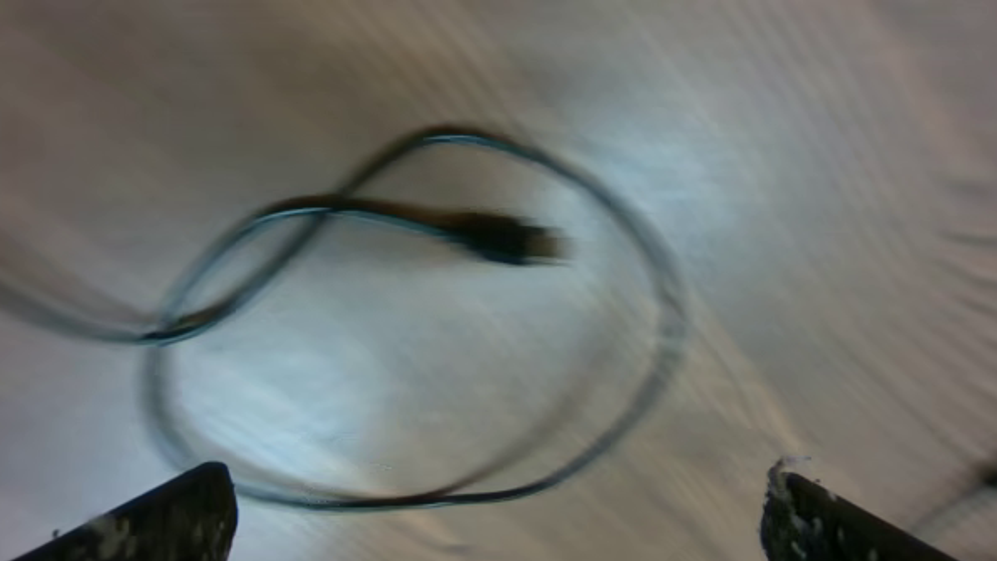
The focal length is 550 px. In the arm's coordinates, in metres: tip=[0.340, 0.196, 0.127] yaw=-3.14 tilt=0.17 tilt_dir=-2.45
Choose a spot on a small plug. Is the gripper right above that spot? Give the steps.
Small plug: pixel (509, 241)
Spot straight below the gripper: (460, 272)
Offset right in the picture ≈ 0.019 m
Offset up in the picture ≈ 0.012 m
Picture right, in the arm's axes = (cos(yaw), sin(yaw)) = (cos(-3.14), sin(-3.14)) = (-1.000, -0.002)
Picture up, in the arm's axes = (-sin(yaw), cos(yaw)) = (0.002, -1.000)
Move = offset right × picture right + offset up × picture up = 0.019 × (-1.000, -0.002) + 0.012 × (0.002, -1.000) = (-0.019, -0.012) m
Target = tip + move = (0.340, 0.196) + (-0.019, -0.012) = (0.321, 0.184) m
Distance to move = √((-0.019)² + (-0.012)²) = 0.022 m
Lined up (within 0.02 m)? 0.022 ≥ 0.02, so no
